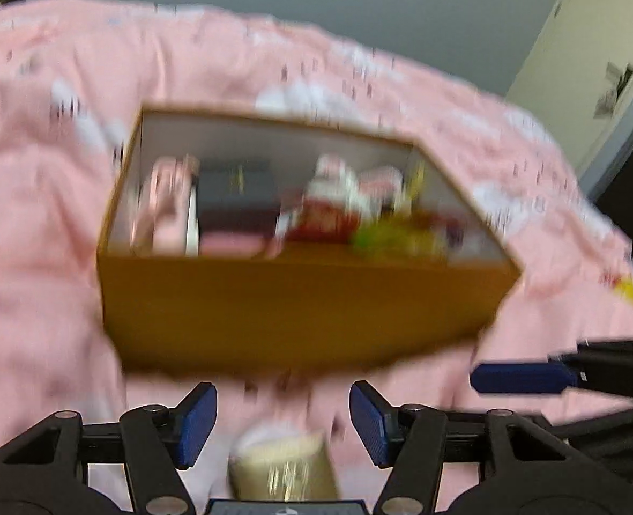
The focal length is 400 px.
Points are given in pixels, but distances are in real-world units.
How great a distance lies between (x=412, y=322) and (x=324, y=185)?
0.476 ft

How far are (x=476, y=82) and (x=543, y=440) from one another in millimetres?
2778

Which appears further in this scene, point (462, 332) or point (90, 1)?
point (90, 1)

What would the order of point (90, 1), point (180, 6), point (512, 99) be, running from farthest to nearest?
1. point (512, 99)
2. point (180, 6)
3. point (90, 1)

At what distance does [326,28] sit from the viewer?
1931 mm

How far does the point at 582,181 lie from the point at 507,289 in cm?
220.4

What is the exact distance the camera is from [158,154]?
364 millimetres

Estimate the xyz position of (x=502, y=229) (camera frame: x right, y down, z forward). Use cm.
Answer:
(23.3, -3.9, 46.2)

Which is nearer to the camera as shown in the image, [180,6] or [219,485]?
[219,485]

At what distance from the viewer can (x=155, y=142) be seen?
1.164ft

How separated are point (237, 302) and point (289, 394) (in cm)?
9.9

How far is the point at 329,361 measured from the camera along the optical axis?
28.8 cm

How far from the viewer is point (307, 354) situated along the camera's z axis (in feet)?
0.906

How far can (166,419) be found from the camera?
9.7 cm

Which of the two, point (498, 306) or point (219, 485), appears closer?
point (219, 485)

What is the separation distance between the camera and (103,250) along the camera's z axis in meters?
0.185

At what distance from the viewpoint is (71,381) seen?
179 mm

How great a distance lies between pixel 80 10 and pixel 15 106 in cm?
61.3

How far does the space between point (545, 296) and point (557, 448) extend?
34.1 cm

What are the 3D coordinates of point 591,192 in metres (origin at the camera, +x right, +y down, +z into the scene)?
(1.569, -0.406, 1.861)

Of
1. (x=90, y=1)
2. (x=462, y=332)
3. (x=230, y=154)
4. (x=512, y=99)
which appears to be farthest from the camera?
(x=512, y=99)

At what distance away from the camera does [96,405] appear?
193 millimetres

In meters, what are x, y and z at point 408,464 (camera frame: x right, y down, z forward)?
(0.019, 0.041, 0.071)
